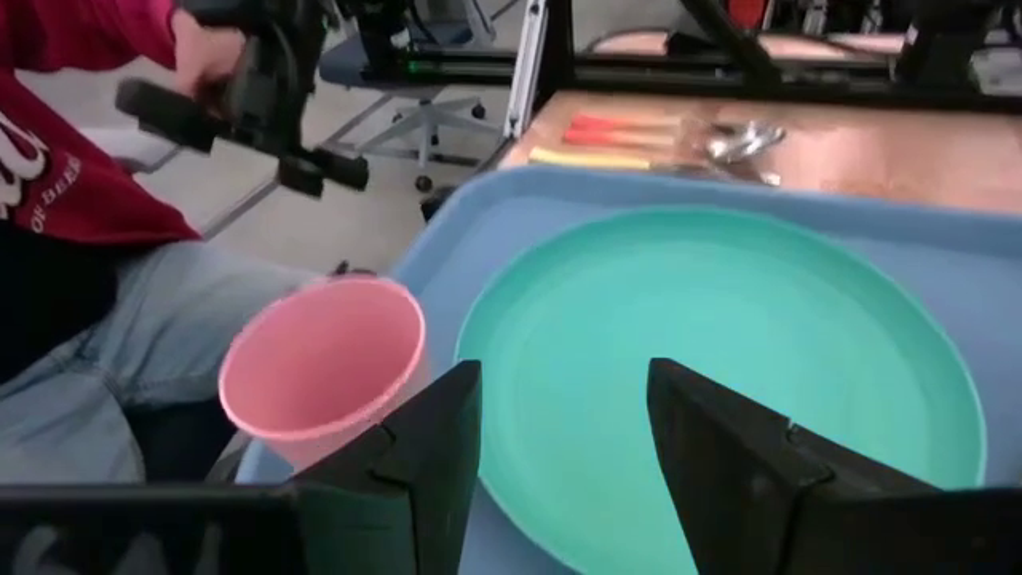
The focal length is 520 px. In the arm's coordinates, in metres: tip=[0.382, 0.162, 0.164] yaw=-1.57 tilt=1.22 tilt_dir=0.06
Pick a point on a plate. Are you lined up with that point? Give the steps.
Plate: at (720, 352)
Spot straight below the gripper: below the image
Error right in the image ≈ 0.088 m
Error up in the image ≈ 0.134 m
Image right, in the arm's axes = (cos(yaw), sin(yaw)) = (cos(-1.57), sin(-1.57)) = (0.001, -1.000)
Image up, in the arm's axes = (-sin(yaw), cos(yaw)) = (1.000, 0.001)
Move = error right × image right + error up × image up = 0.088 × (0.001, -1.000) + 0.134 × (1.000, 0.001) = (0.134, -0.088) m
Goal = tip + move = (0.382, 0.162) + (0.134, -0.088) = (0.516, 0.074) m
Distance to move = √(0.134² + (-0.088)²) = 0.160 m
Lined up (within 0.02 m)? 0.160 ≥ 0.02, so no
